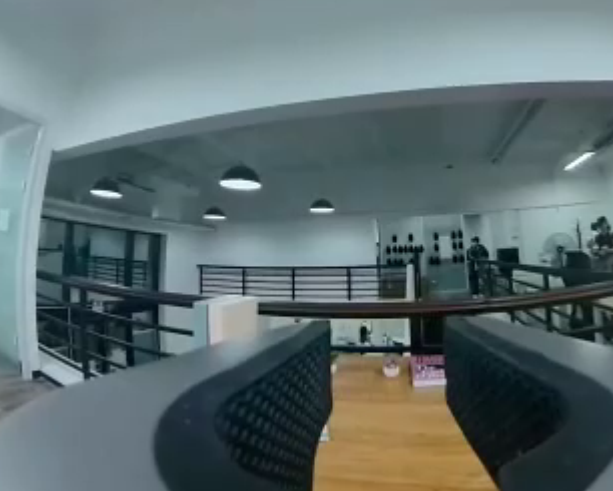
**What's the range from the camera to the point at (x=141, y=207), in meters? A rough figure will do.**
Roughly 5.35 m.

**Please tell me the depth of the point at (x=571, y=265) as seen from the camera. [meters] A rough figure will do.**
About 2.08 m.

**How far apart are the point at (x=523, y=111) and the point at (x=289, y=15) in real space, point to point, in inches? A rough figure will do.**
The distance is about 150 in.

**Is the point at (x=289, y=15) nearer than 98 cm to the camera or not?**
no

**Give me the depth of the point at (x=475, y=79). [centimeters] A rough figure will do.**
Around 127 cm.

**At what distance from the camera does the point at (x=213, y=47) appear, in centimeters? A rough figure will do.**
About 194 cm.

